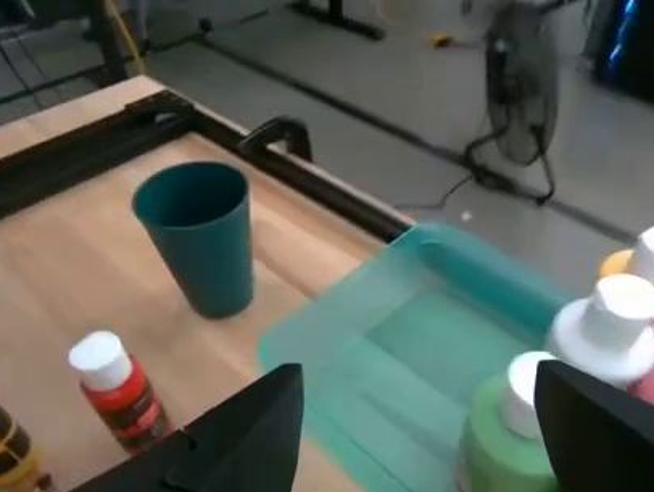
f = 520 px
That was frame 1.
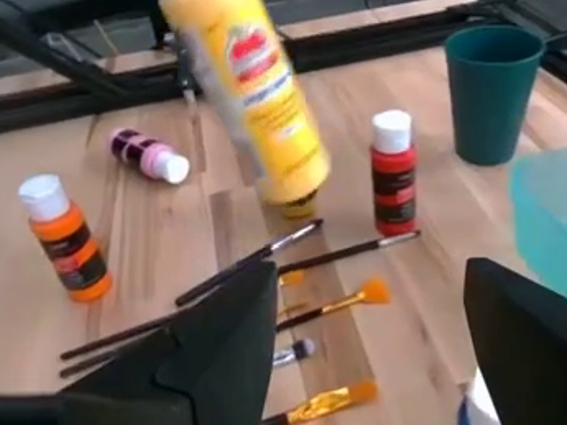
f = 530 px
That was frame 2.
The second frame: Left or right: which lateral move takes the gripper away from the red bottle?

left

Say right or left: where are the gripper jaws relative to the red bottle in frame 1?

right

